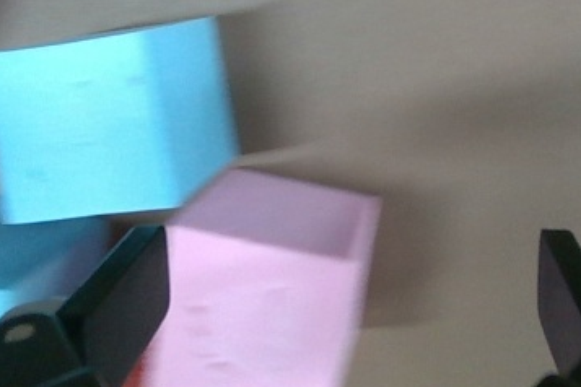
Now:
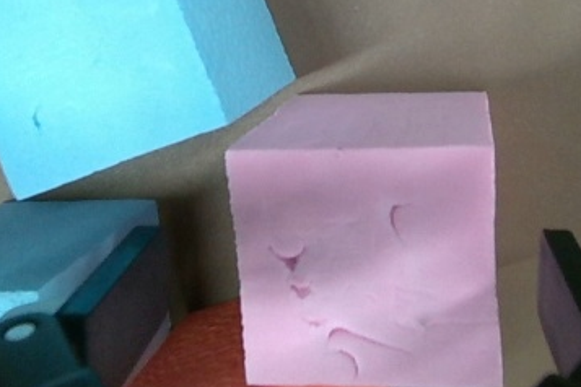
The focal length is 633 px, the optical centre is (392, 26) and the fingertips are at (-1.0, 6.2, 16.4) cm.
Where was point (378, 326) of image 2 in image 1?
[251, 365]
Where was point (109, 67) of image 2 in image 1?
[97, 147]
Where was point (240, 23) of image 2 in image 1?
[201, 120]
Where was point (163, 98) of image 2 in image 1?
[132, 177]
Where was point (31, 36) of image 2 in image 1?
[44, 113]
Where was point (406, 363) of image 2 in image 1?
out of view
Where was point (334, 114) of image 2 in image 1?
[256, 199]
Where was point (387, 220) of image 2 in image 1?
[271, 296]
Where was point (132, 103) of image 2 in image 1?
[108, 175]
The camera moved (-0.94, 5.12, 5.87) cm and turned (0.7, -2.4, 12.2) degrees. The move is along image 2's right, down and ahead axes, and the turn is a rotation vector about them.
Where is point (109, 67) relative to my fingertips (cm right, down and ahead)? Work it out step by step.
Same point in image 1: (97, 147)
Lens distortion: small
Without the rotation = (97, 147) rotated by (-0.7, 2.4, -12.2) degrees = (160, 209)
Disparity in y = 209 - 67 = 142 px
Pixels from centre = 209 - 26 = 183 px
Depth = (focal length * move down - pixels from centre * move ahead) / disparity = (633 * 5.12 - 183 * 5.87) / 142 = (3240.96 - 1074.21) / 142 = 2166.75 / 142 = 15.3 cm
Right of the camera = (x - centre x) * depth / focal length = (109 - 392) * 15.3 / 633 = -6.8 cm
Down from the camera = (y - centre y) * depth / focal length = (67 - 26) * 15.3 / 633 = 1.0 cm
From the fingertips = (right, down, depth) - fingertips = (-6.8, 1.0, 15.3) - (-1.0, 6.2, 16.4) = (-5.8, -5.2, -1.1) cm
Would closing now pinch that exact spot? no
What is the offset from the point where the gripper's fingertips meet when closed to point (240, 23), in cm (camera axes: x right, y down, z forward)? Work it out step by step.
Same point in image 1: (201, 120)
Lens distortion: small
Without the rotation = (201, 120) rotated by (-0.7, 2.4, -12.2) degrees = (254, 162)
Disparity in y = 162 - 23 = 139 px
Pixels from centre = 162 - 26 = 136 px
Depth = (focal length * move down - pixels from centre * move ahead) / disparity = (633 * 5.12 - 136 * 5.87) / 139 = (3240.96 - 798.32) / 139 = 2442.64 / 139 = 17.6 cm
Right of the camera = (x - centre x) * depth / focal length = (240 - 392) * 17.6 / 633 = -4.2 cm
Down from the camera = (y - centre y) * depth / focal length = (23 - 26) * 17.6 / 633 = -0.1 cm
From the fingertips = (right, down, depth) - fingertips = (-4.2, -0.1, 17.6) - (-1.0, 6.2, 16.4) = (-3.2, -6.3, 1.2) cm
Would closing now pinch that exact spot? no
